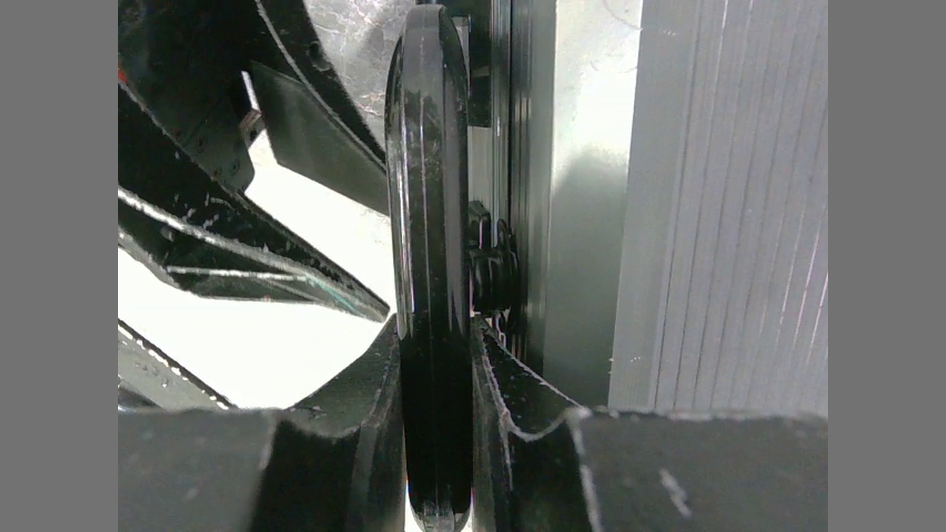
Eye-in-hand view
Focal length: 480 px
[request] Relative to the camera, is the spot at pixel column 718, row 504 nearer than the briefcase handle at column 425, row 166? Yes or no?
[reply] Yes.
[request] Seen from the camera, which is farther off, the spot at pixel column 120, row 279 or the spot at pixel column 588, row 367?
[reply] The spot at pixel column 120, row 279.
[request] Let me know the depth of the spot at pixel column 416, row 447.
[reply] Around 104 millimetres.
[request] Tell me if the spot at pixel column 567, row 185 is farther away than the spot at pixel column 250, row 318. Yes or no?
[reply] No.
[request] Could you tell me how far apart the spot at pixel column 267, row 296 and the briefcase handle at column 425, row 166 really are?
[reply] Around 122 millimetres.
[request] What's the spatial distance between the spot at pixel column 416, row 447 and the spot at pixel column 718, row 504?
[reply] Around 82 millimetres.
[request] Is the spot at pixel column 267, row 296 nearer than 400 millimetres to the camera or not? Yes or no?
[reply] Yes.
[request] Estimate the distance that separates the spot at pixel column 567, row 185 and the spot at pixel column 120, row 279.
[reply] Around 326 millimetres.
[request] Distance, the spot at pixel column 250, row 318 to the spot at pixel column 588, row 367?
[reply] Around 249 millimetres.
